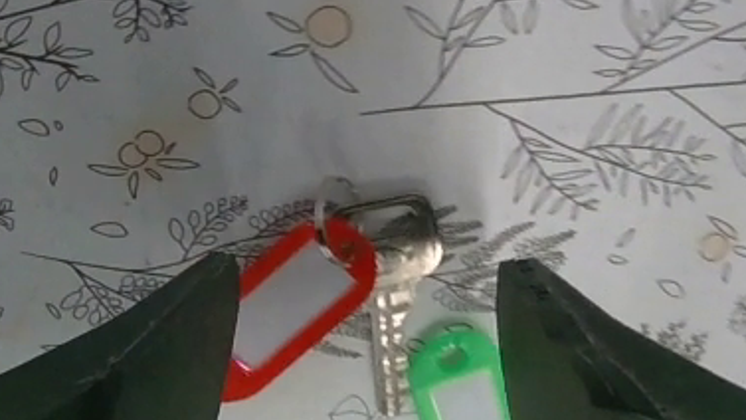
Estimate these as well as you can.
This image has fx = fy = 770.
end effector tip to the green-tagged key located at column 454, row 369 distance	0.039 m
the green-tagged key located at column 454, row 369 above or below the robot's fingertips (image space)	below
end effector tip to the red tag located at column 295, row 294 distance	0.017 m
